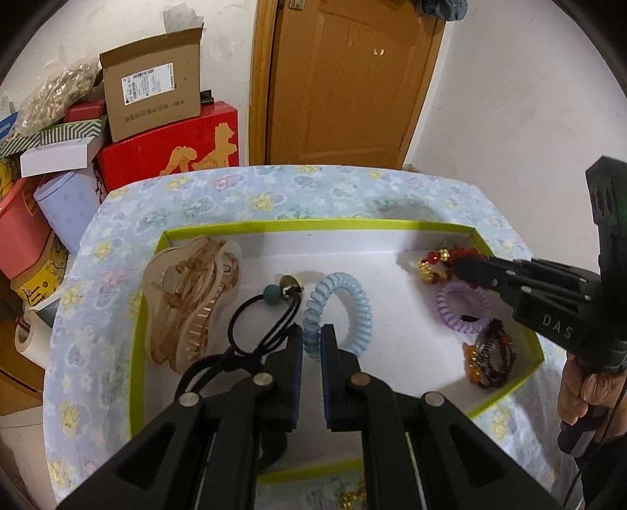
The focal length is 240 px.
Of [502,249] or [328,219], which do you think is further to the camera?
[502,249]

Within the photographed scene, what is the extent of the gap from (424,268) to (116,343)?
0.25 m

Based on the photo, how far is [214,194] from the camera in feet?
0.76

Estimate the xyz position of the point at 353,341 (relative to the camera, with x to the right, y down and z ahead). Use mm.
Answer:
(28, 46, 146)

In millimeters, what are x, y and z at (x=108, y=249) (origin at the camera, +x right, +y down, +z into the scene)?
(-192, -19, 170)

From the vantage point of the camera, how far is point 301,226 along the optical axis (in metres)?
0.17

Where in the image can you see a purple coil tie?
(464, 308)

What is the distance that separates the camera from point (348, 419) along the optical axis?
6.5 cm

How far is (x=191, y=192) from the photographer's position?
0.754 feet

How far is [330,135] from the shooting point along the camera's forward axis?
886 millimetres

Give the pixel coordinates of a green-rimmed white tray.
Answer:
[314,226]

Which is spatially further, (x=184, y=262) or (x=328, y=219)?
(x=328, y=219)

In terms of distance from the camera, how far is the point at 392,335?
0.15 m

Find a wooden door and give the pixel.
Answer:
(345,79)

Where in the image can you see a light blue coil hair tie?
(353, 298)

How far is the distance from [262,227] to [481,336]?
7.55 inches

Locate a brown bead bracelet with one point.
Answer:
(488, 355)

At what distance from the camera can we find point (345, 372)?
84 millimetres

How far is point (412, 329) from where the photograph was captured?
0.523 ft

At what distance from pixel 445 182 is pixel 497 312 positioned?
25.1cm

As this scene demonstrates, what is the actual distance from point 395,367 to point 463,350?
2.50 inches

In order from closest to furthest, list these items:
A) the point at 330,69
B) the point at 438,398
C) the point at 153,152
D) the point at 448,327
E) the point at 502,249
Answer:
the point at 438,398 → the point at 448,327 → the point at 502,249 → the point at 153,152 → the point at 330,69
